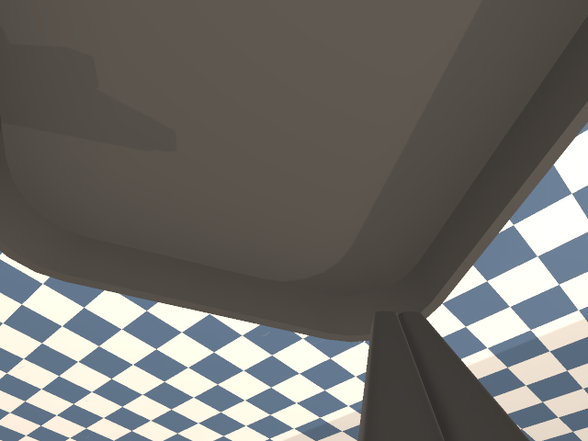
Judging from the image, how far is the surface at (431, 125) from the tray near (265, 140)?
0.055 m.
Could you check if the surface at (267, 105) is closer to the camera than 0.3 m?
Yes.
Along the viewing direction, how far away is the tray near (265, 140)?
0.141 m.
